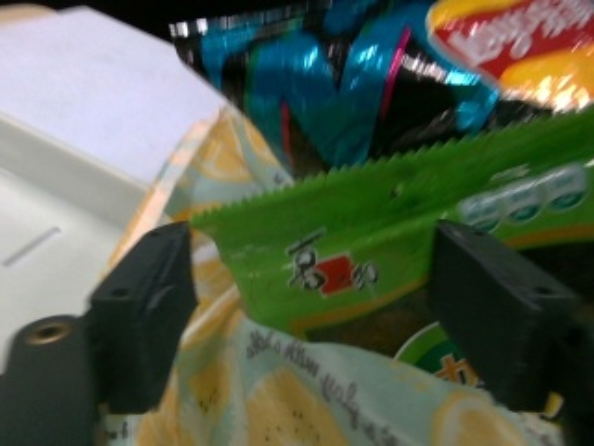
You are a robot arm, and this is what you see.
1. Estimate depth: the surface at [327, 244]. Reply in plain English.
From where the picture was taken, the surface at [327, 244] is about 10.0 cm away.
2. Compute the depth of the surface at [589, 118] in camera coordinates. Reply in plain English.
In this image, the depth of the surface at [589, 118] is roughly 10.5 cm.
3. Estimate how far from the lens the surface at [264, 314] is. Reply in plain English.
The range from the camera to the surface at [264, 314] is 11.2 cm.
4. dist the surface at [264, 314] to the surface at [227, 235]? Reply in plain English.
A string stretched from the surface at [264, 314] to the surface at [227, 235] would measure 2.6 cm.
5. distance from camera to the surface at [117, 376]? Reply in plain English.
The distance from the camera to the surface at [117, 376] is 6.8 cm.
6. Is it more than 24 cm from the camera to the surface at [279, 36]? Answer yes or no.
No
